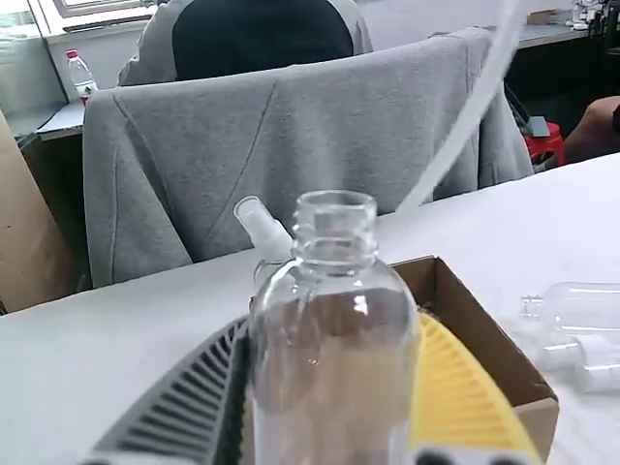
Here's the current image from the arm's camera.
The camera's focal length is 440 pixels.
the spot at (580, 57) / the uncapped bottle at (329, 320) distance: 238.5 centimeters
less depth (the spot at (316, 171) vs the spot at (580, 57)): the spot at (316, 171)
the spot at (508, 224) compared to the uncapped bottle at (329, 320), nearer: the uncapped bottle at (329, 320)
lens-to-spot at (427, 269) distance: 35.7 centimeters
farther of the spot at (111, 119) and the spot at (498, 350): the spot at (111, 119)
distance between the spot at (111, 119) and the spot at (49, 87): 157.9 centimeters
